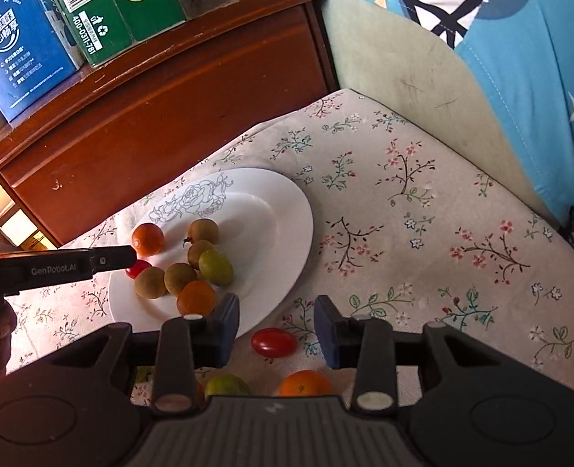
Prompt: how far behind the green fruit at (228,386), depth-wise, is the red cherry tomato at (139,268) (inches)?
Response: Roughly 3.5 inches.

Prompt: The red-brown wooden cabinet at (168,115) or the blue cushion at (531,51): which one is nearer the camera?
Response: The blue cushion.

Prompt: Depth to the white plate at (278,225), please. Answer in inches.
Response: Roughly 11.5 inches.

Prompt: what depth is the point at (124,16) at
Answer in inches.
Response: Roughly 10.2 inches.

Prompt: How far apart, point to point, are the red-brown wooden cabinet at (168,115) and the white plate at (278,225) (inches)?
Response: Roughly 7.9 inches.

